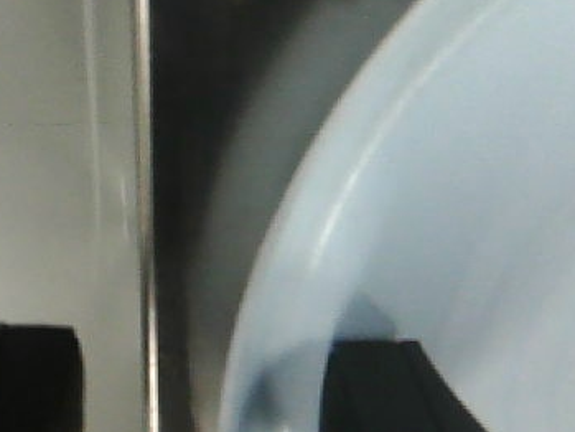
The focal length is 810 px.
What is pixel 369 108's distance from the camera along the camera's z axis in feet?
0.346

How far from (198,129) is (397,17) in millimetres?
29

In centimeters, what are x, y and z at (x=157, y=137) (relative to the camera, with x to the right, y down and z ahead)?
(-1.7, -1.0, 10.5)

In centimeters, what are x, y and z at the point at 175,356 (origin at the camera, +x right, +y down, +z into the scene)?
(-1.6, 2.1, 11.7)

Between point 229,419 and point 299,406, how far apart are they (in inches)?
0.43

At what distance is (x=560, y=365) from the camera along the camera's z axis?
0.131 meters

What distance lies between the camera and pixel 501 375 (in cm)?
12.9

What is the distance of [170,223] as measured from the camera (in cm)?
11.0

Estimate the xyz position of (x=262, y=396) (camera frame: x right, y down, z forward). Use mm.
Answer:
(-4, 25, 114)

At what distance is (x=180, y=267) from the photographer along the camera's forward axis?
113 millimetres

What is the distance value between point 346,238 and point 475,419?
28 millimetres

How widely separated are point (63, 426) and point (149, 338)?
0.064 feet

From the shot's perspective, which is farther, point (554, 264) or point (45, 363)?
point (554, 264)

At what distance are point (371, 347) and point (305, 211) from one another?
0.068 feet

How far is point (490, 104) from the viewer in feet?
0.364

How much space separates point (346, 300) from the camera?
0.373 ft

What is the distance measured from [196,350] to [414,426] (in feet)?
0.116

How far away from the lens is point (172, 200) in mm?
109

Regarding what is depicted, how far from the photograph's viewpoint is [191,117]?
0.106 metres
